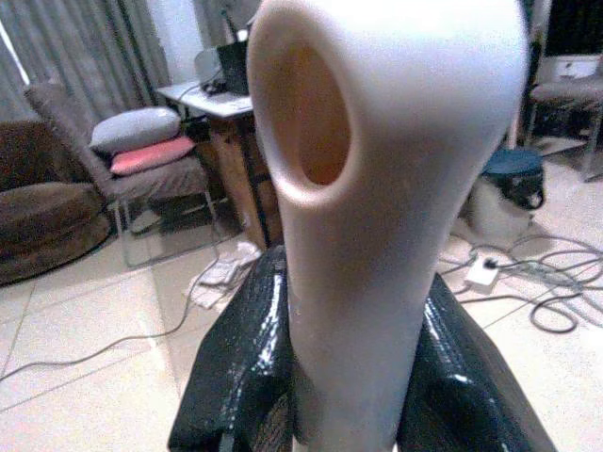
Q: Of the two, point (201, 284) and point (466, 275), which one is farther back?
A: point (201, 284)
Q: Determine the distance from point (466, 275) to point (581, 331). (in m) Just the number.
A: 0.331
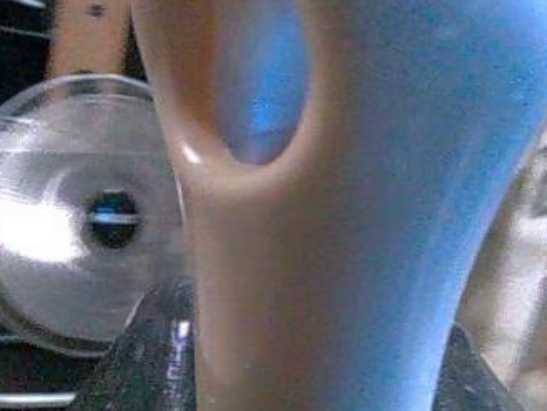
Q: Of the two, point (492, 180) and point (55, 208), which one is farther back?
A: point (55, 208)
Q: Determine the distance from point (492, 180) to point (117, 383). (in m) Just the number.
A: 0.040
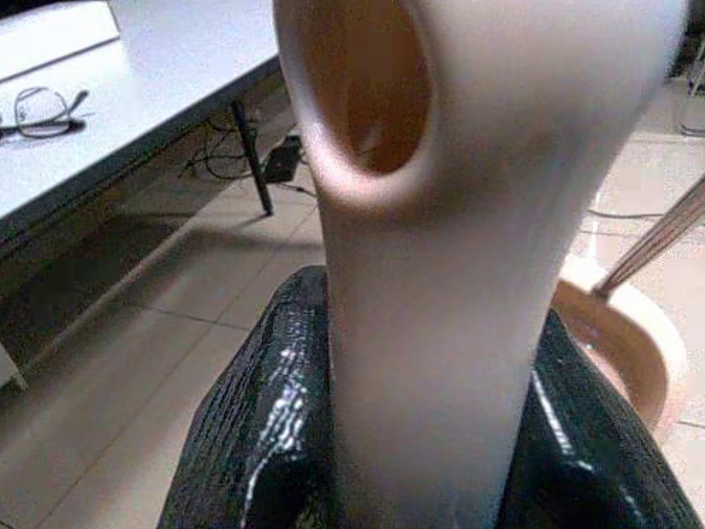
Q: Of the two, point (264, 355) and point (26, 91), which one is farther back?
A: point (26, 91)
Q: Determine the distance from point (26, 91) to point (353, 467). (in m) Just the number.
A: 0.751
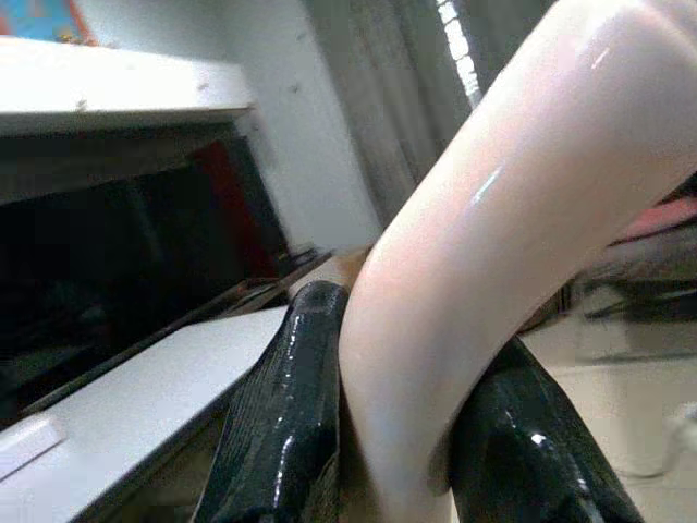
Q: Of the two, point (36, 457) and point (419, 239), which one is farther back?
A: point (36, 457)
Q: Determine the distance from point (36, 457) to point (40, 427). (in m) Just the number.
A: 0.056
